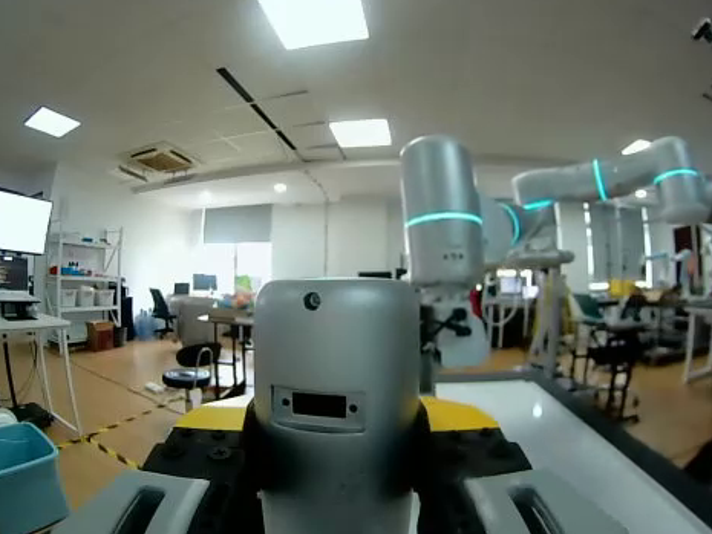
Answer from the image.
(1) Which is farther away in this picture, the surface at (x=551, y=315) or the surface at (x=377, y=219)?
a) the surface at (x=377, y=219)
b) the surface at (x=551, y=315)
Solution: a
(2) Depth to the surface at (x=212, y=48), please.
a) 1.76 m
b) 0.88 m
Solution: a
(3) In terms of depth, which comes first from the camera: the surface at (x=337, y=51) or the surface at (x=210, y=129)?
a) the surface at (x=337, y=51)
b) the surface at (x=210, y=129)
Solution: a
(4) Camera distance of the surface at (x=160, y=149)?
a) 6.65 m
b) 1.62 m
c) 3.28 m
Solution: c
